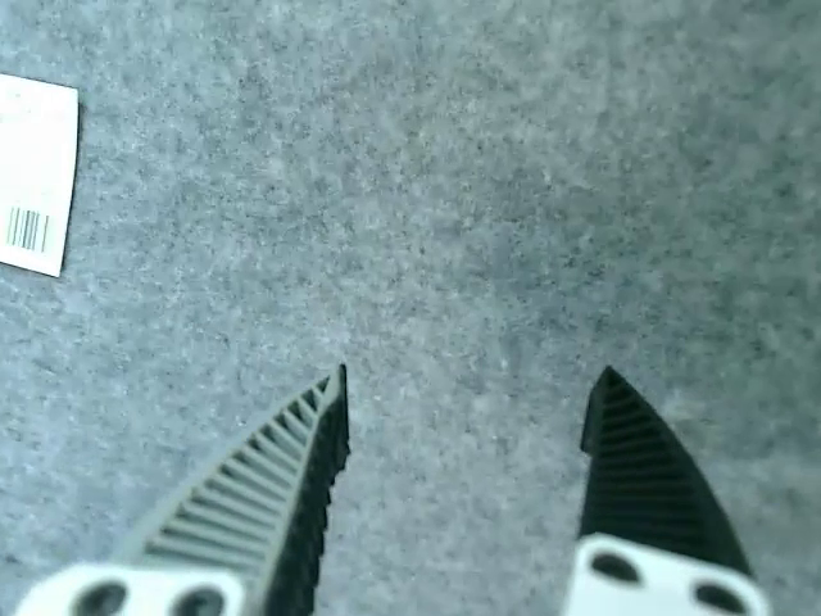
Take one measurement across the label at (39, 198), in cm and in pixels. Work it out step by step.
Actual span ≈ 6.4 cm
Opposite edges: (39, 81), (39, 272)
Apparent span = 272 - 81 = 191 px
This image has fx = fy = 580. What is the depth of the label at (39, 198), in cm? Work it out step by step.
Distance from the camera = focal length * actual span / apparent span = 580 * 6.4 / 191 = 19.4 cm
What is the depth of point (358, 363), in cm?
18.2
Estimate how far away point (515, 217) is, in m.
0.17
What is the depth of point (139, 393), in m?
0.20
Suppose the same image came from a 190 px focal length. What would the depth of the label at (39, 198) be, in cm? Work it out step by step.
Distance from the camera = focal length * actual span / apparent span = 190 * 6.4 / 191 = 6.4 cm
